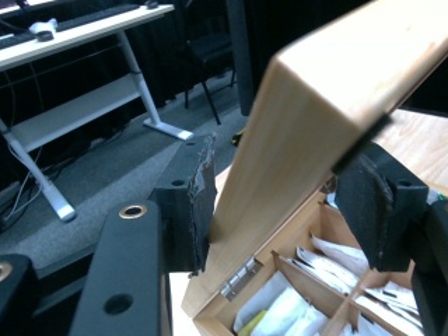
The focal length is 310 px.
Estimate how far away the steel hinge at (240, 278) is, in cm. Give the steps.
Real span ≈ 3.6 cm
Edges: (224, 295), (256, 262)
Apparent span = sqrt((256 - 224)^2 + (295 - 262)^2) = 46 px
Distance from the camera = focal length * real span / apparent span = 310 * 3.6 / 46 = 24.3 cm
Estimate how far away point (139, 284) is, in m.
0.051
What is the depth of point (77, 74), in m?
1.802
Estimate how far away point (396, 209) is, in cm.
7.3
